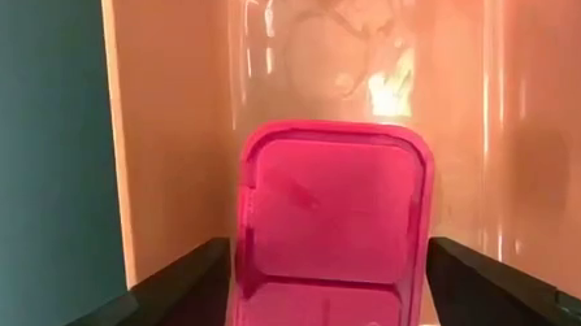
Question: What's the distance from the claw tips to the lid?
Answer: around 1.9 cm

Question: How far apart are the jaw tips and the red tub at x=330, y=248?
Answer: around 0.8 cm

